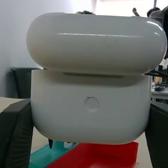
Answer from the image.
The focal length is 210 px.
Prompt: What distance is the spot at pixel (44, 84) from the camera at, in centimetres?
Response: Roughly 8.6 cm from the viewpoint.

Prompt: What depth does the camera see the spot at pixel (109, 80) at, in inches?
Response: Estimated at 3.4 in.

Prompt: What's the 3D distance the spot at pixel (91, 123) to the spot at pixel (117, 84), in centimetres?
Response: 1.9 cm

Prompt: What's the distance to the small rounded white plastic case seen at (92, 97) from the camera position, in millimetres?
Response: Looks like 86 mm.

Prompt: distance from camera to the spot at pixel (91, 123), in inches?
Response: Maybe 3.4 in.

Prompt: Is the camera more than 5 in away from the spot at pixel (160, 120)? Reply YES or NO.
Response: NO

